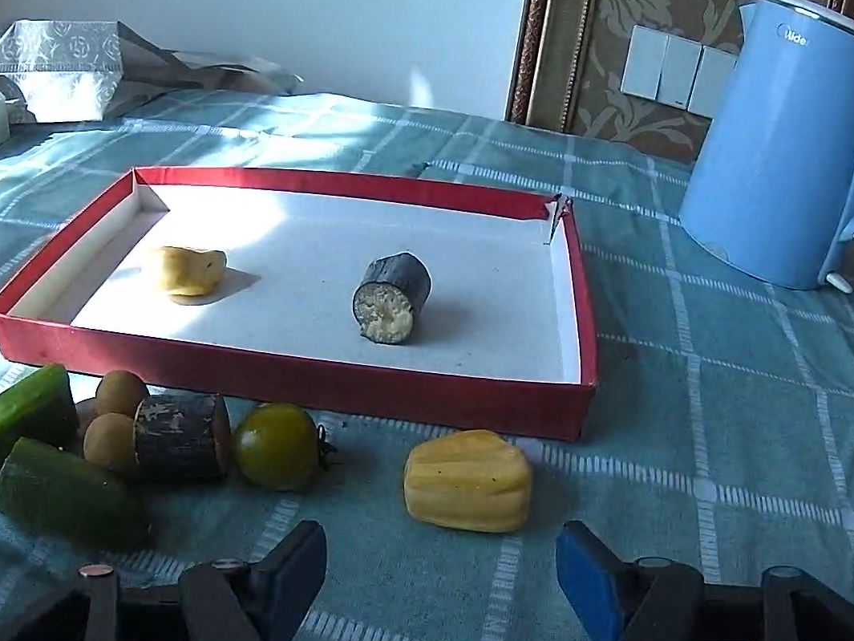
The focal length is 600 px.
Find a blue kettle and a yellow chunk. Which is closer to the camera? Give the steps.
Blue kettle: pixel (779, 179), depth ≈ 39.6 cm
Yellow chunk: pixel (467, 480), depth ≈ 22.1 cm
Compare the depths: 22.1 < 39.6
Closer to the camera: yellow chunk
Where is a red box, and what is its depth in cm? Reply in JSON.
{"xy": [440, 382], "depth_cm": 25.2}
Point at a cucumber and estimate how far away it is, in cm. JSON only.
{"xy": [48, 491], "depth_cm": 18.8}
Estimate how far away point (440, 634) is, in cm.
19.9
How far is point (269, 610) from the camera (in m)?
0.089
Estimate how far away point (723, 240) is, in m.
0.443
